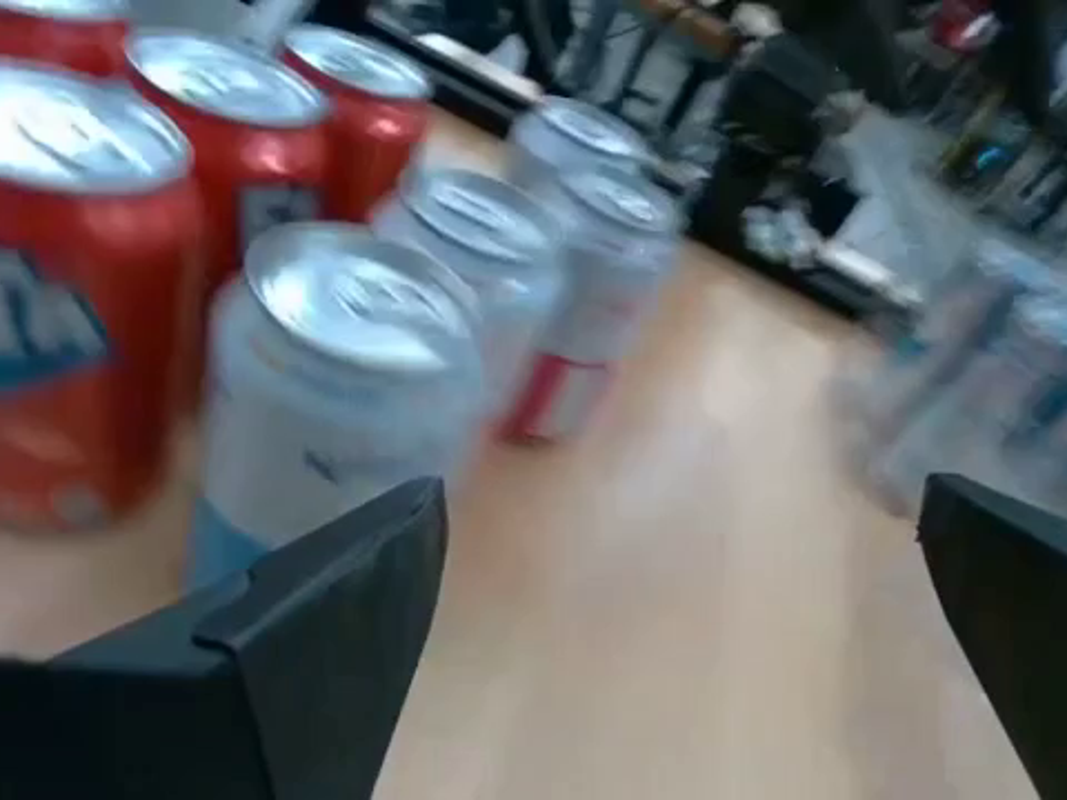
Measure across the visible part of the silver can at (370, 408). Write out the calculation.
Real size ≈ 6.8 cm
Opposite edges: (207, 396), (478, 417)
Size in pixels = √((478 - 207)² + (417 - 396)²) = 272 px
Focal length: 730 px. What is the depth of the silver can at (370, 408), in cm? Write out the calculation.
Depth = focal length × real size / size in pixels = 730 × 6.8 / 272 = 18.2 cm
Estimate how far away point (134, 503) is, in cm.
23.8
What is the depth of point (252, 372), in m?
0.170
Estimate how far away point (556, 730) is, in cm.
24.8
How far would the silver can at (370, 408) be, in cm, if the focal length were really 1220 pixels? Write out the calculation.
Depth = focal length × real size / size in pixels = 1220 × 6.8 / 272 = 30.5 cm
